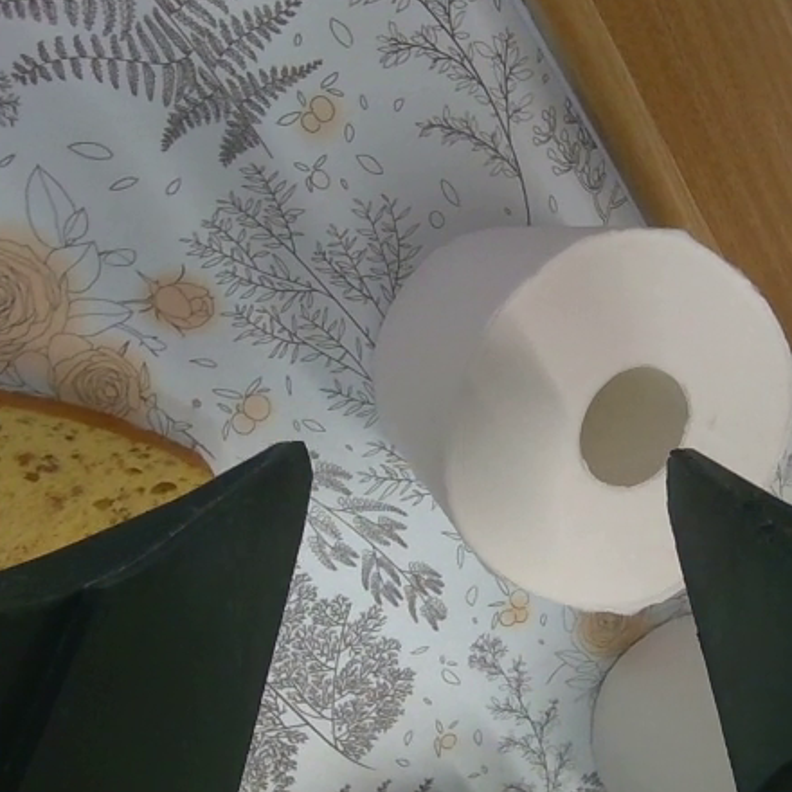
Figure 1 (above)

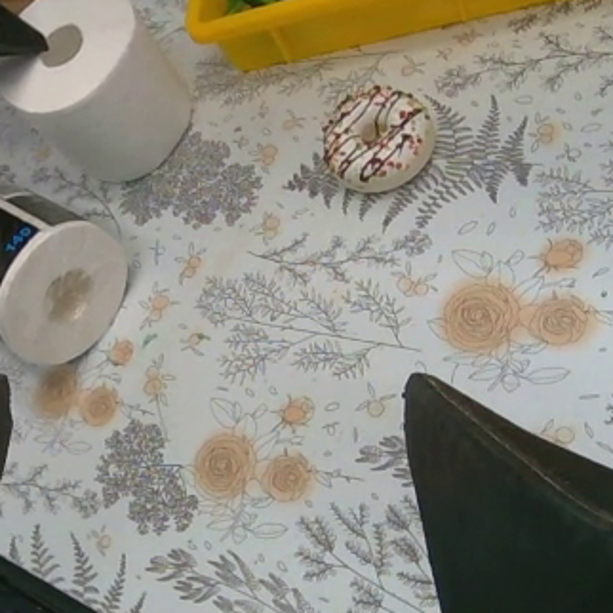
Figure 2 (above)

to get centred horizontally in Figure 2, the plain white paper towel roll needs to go right.
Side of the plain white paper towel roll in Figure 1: right.
